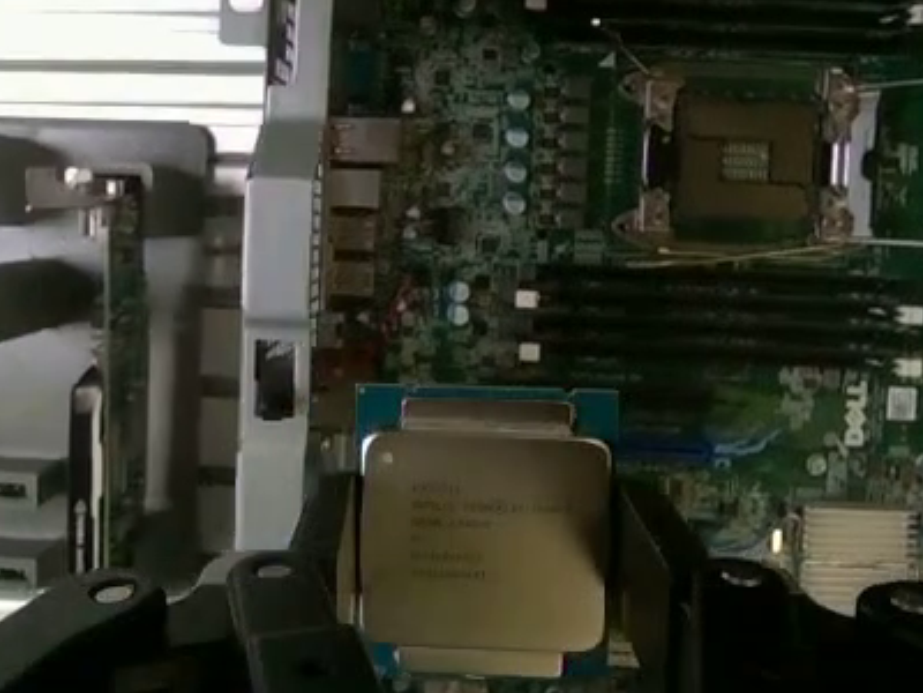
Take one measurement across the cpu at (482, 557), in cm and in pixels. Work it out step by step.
Actual size ≈ 4.3 cm
Edge pixels: (480, 678), (487, 391)
Apparent size = √((487 - 480)² + (678 - 391)²) = 287 px
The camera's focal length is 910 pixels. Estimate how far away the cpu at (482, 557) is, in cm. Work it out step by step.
Distance from the camera = focal length · actual size / apparent size = 910 · 4.3 / 287 = 13.6 cm
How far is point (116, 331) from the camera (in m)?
0.32
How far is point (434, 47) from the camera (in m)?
0.37
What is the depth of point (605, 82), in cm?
36.7
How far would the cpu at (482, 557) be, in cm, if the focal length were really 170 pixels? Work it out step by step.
Distance from the camera = focal length · actual size / apparent size = 170 · 4.3 / 287 = 2.5 cm
